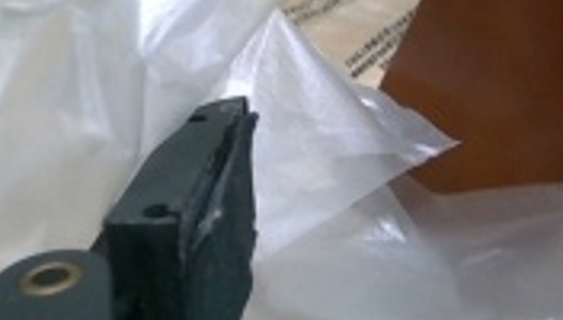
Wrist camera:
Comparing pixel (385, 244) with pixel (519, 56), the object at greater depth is pixel (385, 244).
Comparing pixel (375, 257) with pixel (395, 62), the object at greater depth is pixel (375, 257).
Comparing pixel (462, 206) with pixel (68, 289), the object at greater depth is pixel (462, 206).
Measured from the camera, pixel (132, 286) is 7.3 cm away.
